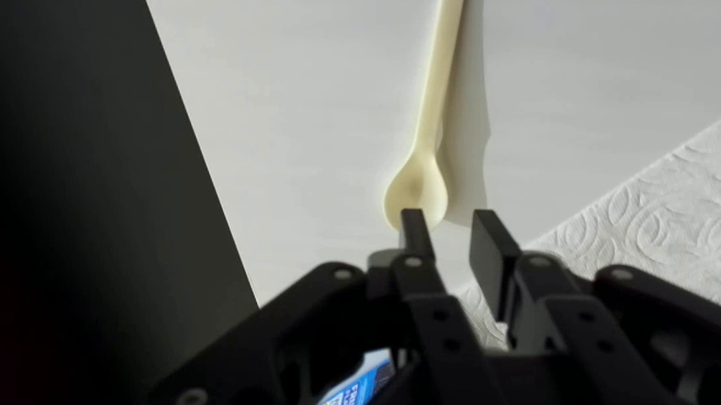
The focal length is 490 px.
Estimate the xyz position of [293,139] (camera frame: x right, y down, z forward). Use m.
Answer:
(-0.038, -0.035, 0.272)

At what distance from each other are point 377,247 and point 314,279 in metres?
0.191

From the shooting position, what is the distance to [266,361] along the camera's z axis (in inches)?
3.57

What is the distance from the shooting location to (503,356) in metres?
0.097

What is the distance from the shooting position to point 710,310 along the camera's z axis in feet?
0.355

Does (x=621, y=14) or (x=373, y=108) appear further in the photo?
(x=373, y=108)

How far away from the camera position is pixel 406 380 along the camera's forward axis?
0.089m

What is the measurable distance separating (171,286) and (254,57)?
0.566 m

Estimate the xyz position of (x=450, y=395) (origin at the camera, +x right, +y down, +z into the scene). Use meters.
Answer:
(0.014, 0.029, 0.074)

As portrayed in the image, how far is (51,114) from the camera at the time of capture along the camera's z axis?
1.893 feet

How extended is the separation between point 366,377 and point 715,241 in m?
0.242

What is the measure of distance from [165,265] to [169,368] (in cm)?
26.2

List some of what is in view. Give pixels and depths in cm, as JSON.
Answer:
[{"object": "spoon", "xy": [437, 86], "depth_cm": 23.6}, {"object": "napkin", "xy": [692, 238], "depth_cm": 26.8}]

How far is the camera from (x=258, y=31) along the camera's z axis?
239mm

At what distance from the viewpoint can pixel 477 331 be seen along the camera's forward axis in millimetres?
333

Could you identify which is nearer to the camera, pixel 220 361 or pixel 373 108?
pixel 220 361

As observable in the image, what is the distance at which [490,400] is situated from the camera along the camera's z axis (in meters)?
0.074
